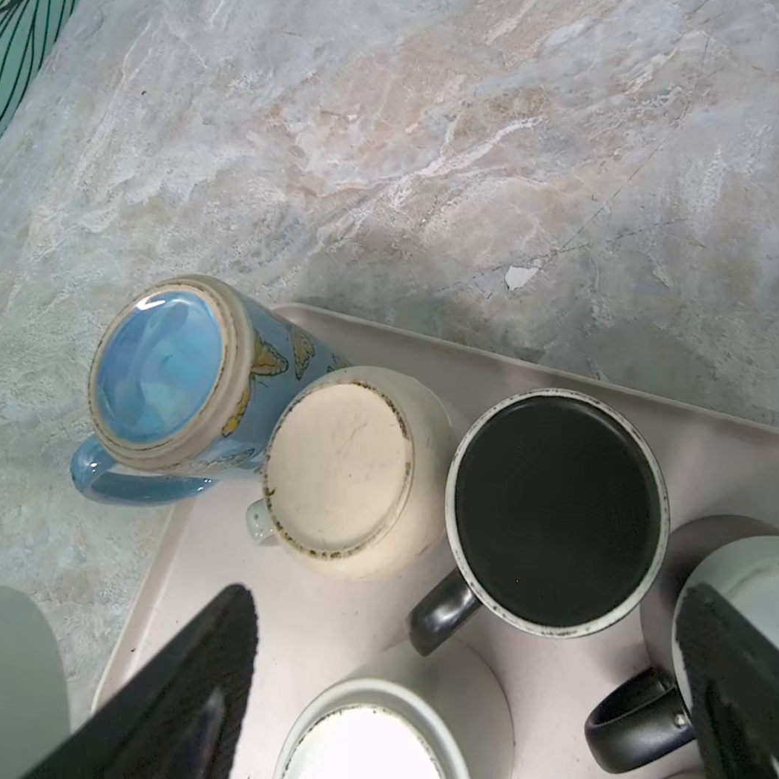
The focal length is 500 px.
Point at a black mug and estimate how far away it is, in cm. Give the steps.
Pixel: (554, 498)
Opposite edges: (445, 508), (660, 568)
Size in the image = √((660 − 445)² + (568 − 508)²) = 223 px
Real size ≈ 7.6 cm
Distance = focal length × real size / size in the image = 500 × 7.6 / 223 = 17.0 cm
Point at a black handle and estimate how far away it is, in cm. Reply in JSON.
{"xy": [638, 725], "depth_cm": 18.1}
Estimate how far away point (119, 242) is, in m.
0.417
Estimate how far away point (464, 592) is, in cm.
18.9
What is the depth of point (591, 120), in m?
0.339
